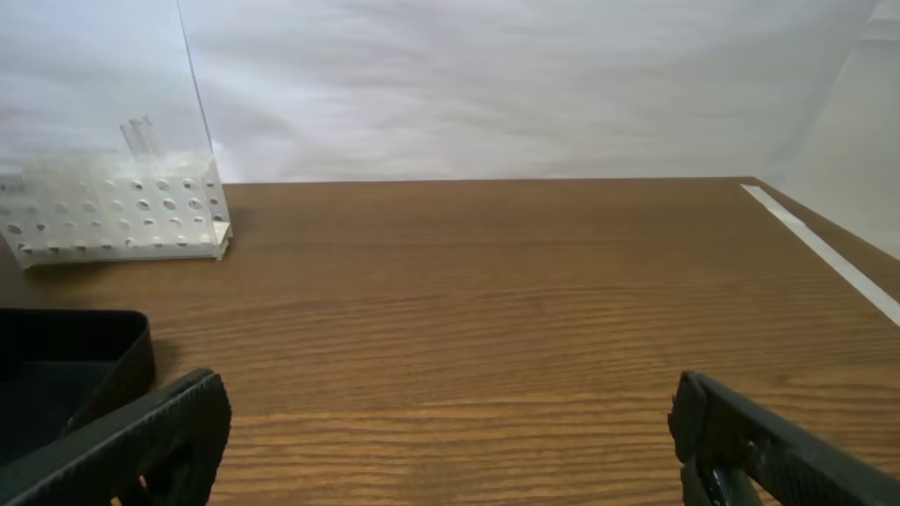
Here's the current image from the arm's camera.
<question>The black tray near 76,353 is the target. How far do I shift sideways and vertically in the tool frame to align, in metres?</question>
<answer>left 0.267 m; down 0.140 m</answer>
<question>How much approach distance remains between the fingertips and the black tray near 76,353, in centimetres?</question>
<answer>17.5 cm</answer>
